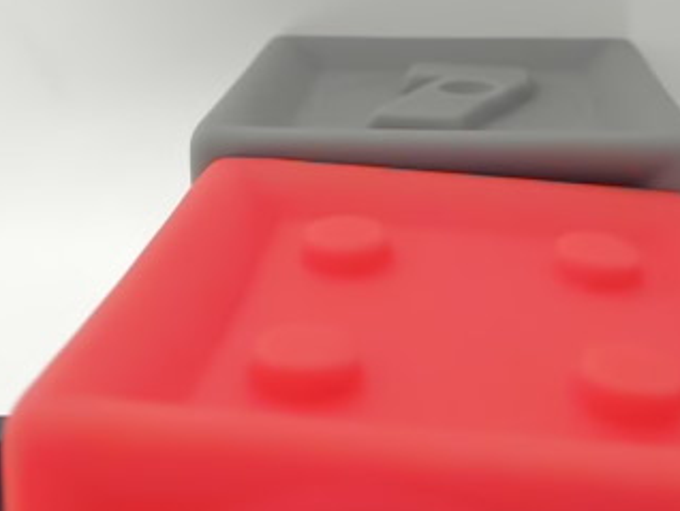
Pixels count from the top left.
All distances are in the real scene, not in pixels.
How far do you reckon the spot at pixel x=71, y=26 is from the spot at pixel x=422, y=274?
3.8 in.
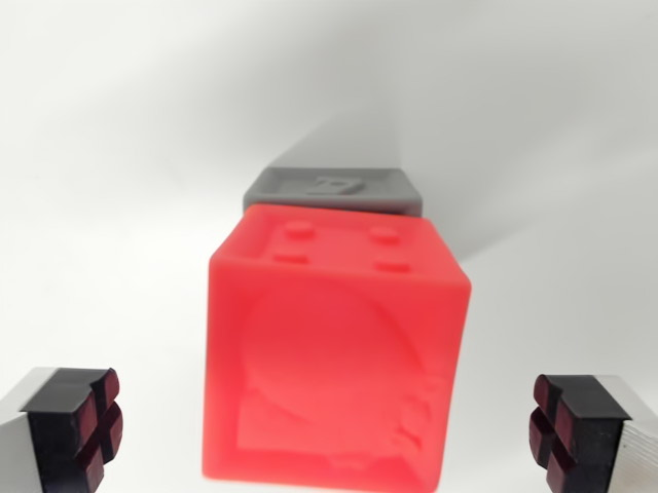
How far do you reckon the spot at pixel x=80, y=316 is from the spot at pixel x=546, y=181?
7.9 in.
